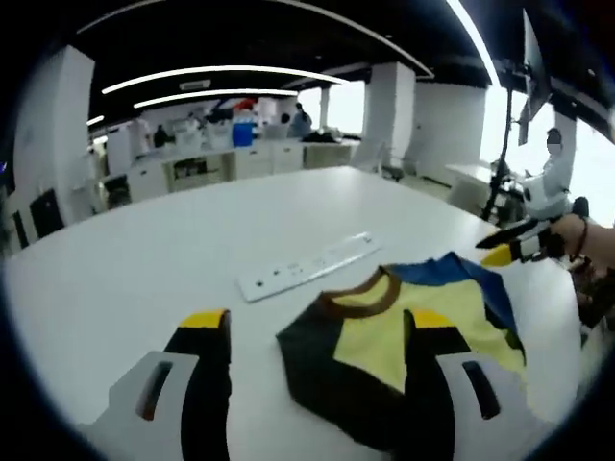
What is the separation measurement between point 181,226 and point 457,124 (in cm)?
505.2

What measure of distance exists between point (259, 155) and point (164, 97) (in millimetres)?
5051

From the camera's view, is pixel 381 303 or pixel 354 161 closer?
pixel 381 303

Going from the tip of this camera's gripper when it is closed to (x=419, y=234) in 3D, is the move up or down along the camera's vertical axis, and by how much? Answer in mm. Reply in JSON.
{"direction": "up", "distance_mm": 30}

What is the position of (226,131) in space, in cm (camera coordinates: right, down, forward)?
(-93.4, -99.5, 183.4)

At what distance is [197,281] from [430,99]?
540.6 centimetres

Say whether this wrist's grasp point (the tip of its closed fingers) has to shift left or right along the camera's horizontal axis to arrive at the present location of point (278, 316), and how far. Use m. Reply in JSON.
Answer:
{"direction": "left", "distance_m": 0.044}

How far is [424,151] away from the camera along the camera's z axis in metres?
4.182

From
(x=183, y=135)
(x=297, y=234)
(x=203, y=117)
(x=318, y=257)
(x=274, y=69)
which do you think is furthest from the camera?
(x=203, y=117)

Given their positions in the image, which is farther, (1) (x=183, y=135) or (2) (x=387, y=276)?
(1) (x=183, y=135)

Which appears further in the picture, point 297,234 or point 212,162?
point 212,162

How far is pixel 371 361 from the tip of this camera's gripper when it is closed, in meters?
0.125

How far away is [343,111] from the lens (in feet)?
16.259

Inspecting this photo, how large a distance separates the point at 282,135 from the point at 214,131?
1527mm

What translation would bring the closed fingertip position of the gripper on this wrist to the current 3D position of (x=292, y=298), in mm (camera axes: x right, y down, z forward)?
(-29, 48, 141)

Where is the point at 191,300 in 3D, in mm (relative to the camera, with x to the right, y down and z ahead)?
(-175, 105, 237)

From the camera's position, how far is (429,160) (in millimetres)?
4141

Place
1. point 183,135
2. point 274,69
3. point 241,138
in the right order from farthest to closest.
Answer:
point 274,69 → point 241,138 → point 183,135

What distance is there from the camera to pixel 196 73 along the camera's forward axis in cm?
337.7

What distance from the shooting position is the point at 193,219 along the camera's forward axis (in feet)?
1.486

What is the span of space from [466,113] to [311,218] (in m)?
4.833

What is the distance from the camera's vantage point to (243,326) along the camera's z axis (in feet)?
0.708

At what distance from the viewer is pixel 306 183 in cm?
73.7

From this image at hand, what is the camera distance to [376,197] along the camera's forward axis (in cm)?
65.5

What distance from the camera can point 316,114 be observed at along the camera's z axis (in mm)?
5513

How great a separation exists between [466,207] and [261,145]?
221.4 centimetres

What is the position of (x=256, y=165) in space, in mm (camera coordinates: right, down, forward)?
(-625, -635, 2028)
